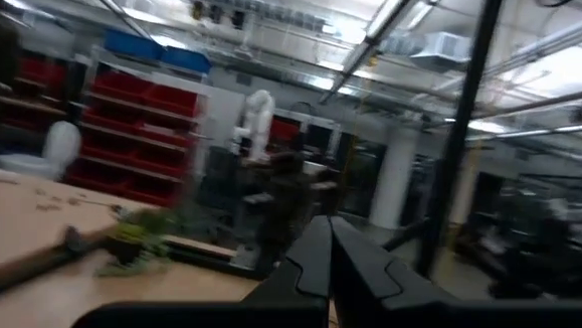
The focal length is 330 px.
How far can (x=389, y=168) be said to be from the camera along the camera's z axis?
4.976 meters

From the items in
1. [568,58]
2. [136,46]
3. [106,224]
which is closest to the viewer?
[106,224]

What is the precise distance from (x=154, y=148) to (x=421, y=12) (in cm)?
311.5

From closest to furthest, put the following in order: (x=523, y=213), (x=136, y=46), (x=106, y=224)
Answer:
(x=106, y=224) < (x=136, y=46) < (x=523, y=213)

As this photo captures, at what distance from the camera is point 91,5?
12.752 ft

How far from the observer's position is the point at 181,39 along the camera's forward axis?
4.132 meters

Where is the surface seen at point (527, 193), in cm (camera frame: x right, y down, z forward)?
(330.2, 41.4, 443.6)

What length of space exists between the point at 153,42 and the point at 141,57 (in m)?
0.217

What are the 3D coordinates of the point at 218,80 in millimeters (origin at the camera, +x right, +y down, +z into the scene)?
(-1071, -1227, 4883)

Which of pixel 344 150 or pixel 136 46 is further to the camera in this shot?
pixel 344 150

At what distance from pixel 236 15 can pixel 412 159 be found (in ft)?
10.566

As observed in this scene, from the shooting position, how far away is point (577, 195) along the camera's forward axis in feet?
14.171

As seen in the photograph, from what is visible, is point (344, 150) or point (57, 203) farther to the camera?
point (344, 150)

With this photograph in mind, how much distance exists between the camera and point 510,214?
4.366 metres

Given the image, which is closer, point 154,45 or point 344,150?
point 154,45

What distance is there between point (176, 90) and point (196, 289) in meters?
3.284

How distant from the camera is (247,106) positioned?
2992 millimetres

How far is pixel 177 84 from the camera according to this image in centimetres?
382.5

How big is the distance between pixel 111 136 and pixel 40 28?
1.706 metres

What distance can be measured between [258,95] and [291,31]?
1484 millimetres

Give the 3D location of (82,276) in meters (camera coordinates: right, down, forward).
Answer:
(-0.367, 0.198, 0.570)

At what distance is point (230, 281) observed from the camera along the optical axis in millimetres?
707

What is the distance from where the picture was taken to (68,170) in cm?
341.9
